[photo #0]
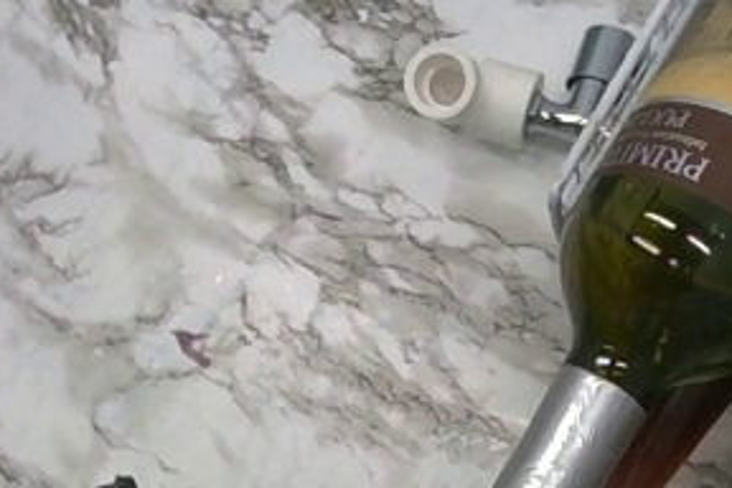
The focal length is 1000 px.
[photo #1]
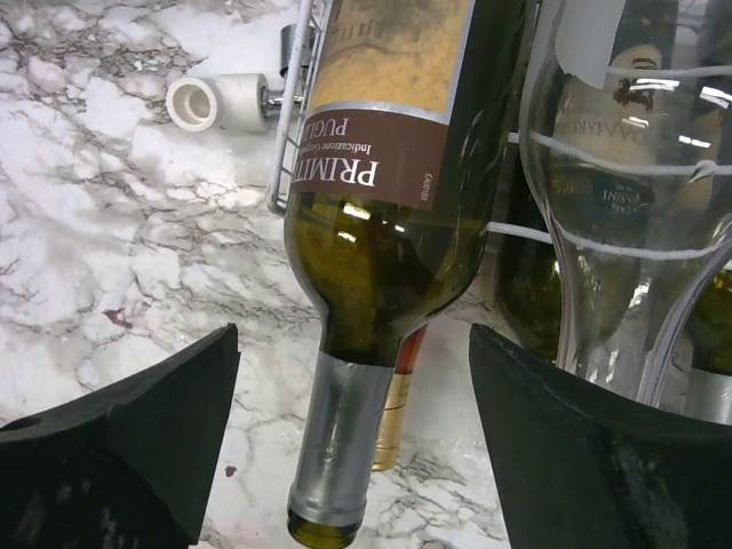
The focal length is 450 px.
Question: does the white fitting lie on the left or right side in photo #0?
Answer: Right.

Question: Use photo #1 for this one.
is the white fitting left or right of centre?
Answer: Left.

